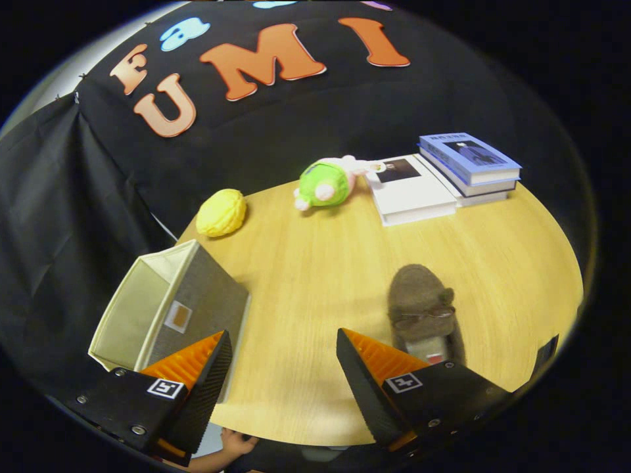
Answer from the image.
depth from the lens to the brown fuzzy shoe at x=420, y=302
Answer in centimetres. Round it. ~21 centimeters.
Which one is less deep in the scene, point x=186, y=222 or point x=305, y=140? Point x=305, y=140.
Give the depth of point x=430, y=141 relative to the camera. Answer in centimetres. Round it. ~45 centimeters.
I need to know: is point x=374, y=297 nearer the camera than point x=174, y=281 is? No.
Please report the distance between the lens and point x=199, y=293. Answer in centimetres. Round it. ~25 centimeters.
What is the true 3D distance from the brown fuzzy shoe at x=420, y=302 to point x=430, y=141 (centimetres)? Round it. ~47 centimeters.
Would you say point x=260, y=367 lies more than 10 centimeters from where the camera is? Yes.
